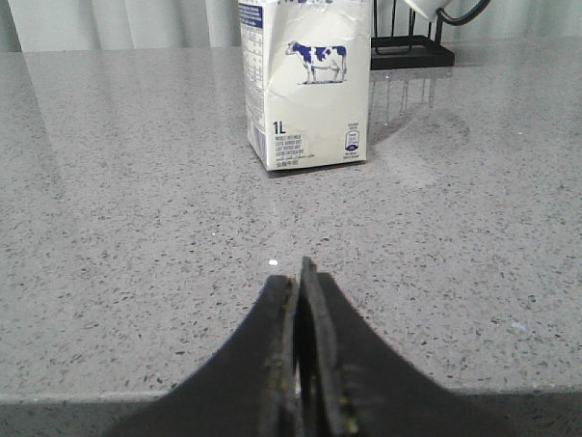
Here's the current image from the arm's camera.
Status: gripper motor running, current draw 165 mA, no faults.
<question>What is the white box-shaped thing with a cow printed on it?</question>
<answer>A milk carton</answer>
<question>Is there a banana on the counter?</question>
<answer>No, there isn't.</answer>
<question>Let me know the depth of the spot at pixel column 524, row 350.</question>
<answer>Roughly 187 mm.</answer>
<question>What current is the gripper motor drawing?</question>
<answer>165 mA</answer>
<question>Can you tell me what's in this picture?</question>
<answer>A milk carton stands on a speckled grey countertop, with part of a black rack and a white object behind it and a dark gripper at the bottom edge.</answer>
